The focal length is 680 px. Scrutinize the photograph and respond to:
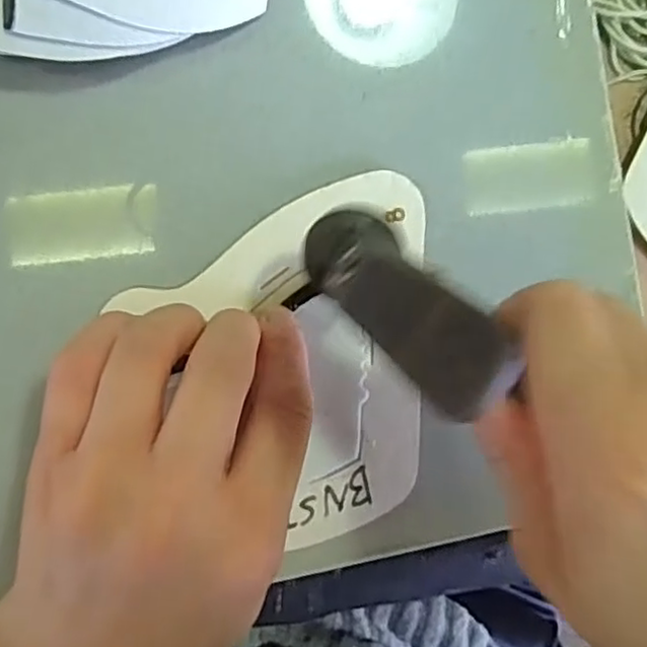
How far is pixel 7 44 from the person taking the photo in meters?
0.193

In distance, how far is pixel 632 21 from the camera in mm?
271

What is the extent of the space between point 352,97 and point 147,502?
151mm

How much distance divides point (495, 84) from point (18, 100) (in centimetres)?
17.1

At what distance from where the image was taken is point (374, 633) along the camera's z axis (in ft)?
1.194

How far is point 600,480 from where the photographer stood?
6.30 inches

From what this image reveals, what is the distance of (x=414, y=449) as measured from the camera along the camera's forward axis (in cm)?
25.6

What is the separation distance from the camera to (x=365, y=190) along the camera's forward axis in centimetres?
23.9

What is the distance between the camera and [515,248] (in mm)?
257

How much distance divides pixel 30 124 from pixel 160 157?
45 mm

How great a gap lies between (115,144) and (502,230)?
14.5 cm

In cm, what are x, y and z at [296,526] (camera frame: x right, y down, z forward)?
(-1.1, 6.8, 25.0)

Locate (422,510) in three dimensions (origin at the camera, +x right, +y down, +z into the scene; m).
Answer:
(0.034, 0.064, 0.262)

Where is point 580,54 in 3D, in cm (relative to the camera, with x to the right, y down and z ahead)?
(9.6, -10.2, 24.9)

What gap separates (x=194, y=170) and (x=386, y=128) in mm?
72

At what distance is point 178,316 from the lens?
0.206m

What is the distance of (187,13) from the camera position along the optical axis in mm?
209
